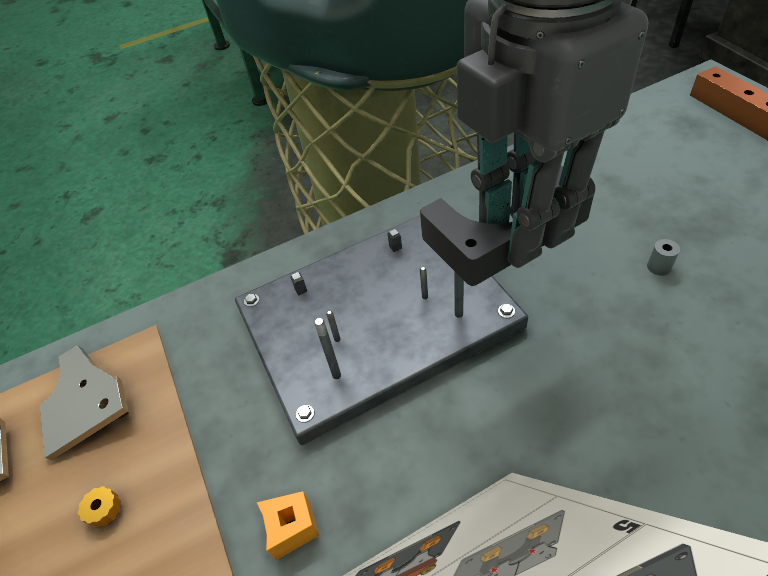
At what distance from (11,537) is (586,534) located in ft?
1.421

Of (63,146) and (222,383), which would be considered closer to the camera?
(222,383)

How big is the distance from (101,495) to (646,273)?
519 mm

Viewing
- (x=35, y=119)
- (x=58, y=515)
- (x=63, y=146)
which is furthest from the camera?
(x=35, y=119)

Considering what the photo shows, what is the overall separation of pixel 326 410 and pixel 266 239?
1.459m

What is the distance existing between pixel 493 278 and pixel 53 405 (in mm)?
418

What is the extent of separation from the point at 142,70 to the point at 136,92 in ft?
0.659

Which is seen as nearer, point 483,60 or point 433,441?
point 483,60

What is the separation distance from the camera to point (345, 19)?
31.04 inches

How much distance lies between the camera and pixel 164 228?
6.364ft

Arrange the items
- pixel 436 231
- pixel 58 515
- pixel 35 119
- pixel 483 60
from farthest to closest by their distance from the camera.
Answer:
pixel 35 119
pixel 58 515
pixel 436 231
pixel 483 60

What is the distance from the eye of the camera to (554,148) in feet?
0.944

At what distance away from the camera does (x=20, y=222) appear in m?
2.043

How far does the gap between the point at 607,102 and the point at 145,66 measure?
2.917 metres

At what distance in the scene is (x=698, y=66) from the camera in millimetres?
751

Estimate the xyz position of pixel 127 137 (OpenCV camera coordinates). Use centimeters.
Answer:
(-107.9, -63.3, 232.9)

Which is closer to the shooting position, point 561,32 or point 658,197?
point 561,32

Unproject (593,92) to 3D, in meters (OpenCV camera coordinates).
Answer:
(0.103, -0.096, 0.271)

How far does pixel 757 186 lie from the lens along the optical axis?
59.8 cm

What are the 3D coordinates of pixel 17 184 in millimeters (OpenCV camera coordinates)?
(-1454, -411, 2197)

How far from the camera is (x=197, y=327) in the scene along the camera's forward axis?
554 mm

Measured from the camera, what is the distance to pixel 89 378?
0.500m

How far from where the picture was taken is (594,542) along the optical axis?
25.5cm
